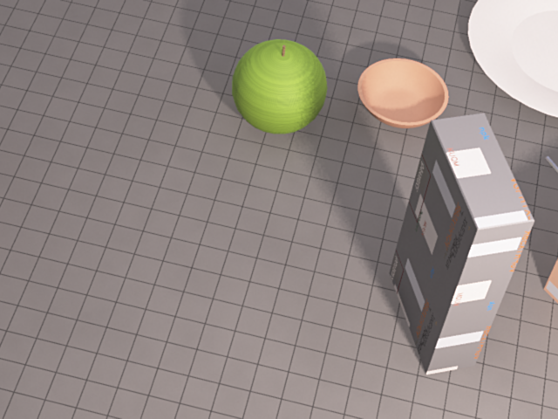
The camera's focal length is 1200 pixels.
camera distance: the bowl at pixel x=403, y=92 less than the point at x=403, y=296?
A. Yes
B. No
B.
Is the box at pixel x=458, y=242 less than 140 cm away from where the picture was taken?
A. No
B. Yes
B.
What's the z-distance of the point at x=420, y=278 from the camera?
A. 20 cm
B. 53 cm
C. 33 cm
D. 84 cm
D.
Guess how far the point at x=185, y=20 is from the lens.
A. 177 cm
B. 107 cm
B.
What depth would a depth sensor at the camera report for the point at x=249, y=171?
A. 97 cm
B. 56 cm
A.
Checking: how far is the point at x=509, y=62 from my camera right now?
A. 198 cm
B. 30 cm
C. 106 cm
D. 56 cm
C.
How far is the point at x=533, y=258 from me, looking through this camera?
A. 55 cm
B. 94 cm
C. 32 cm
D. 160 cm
B.
